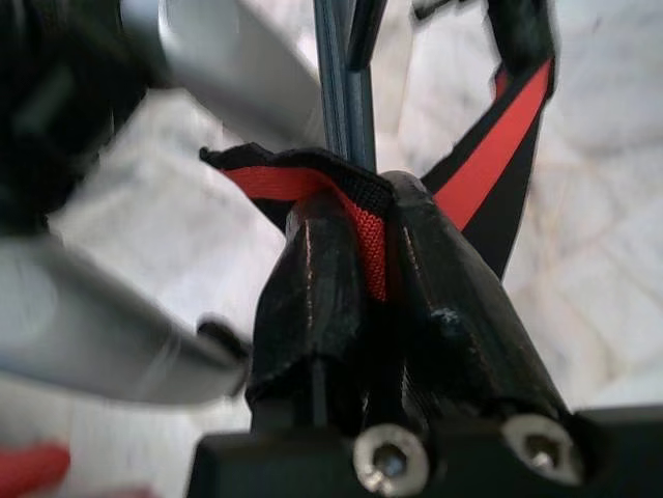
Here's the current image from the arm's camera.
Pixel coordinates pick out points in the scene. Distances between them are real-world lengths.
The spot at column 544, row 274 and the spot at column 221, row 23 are 0.831 meters apart.
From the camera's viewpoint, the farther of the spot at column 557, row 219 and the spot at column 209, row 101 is the spot at column 557, row 219.
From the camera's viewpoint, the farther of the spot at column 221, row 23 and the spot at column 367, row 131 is the spot at column 221, row 23.
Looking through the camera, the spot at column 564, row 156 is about 0.953 meters away.
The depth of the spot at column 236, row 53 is 0.276 meters.
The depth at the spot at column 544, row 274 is 0.878 meters.
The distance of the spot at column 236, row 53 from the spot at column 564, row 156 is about 0.908 meters.
